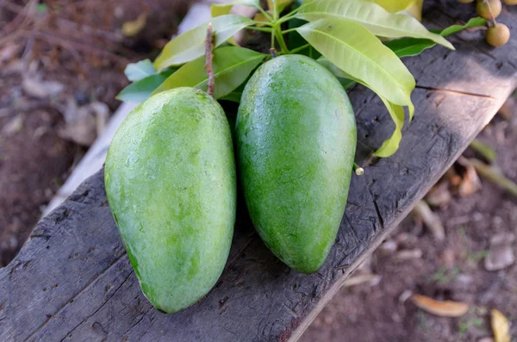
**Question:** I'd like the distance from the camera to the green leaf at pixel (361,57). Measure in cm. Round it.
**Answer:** around 45 cm

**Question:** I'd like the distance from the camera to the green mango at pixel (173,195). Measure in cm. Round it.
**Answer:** around 40 cm

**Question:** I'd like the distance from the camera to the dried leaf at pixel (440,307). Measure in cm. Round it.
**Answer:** around 63 cm

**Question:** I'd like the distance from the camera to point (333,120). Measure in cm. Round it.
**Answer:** around 43 cm

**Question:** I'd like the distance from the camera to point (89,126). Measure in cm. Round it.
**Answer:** around 73 cm

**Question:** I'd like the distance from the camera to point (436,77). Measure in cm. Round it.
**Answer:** around 52 cm

